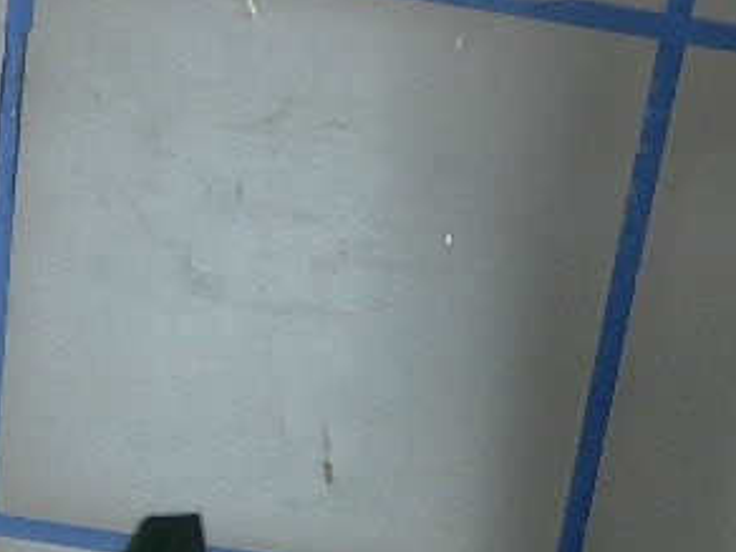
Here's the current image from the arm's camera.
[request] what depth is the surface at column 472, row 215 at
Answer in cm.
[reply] Somewhere near 44.8 centimeters.
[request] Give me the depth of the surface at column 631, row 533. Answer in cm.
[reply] The depth is 47.5 centimeters.
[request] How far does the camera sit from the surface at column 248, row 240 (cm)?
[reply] 45.8 centimeters, roughly.
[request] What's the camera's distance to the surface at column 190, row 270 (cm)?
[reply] Somewhere near 46.4 centimeters.
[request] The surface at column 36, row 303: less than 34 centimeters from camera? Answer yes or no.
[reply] No
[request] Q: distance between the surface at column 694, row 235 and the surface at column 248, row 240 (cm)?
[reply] Best guess: 17.1 centimeters.
